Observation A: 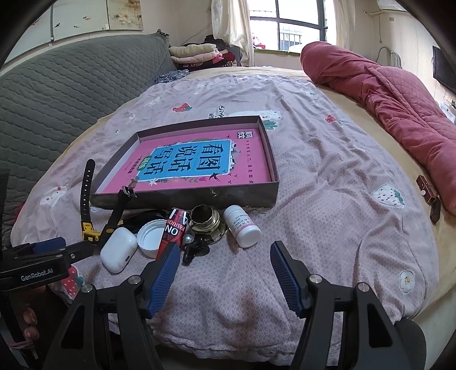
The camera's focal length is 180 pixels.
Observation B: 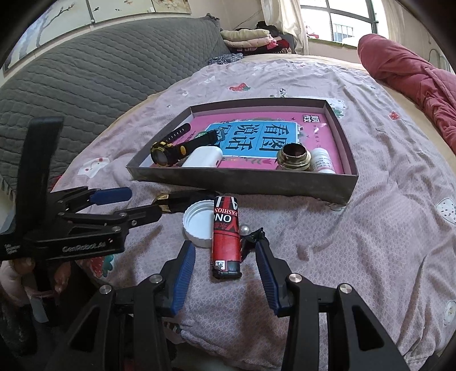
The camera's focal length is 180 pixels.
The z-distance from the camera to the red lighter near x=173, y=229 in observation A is 18.1cm.
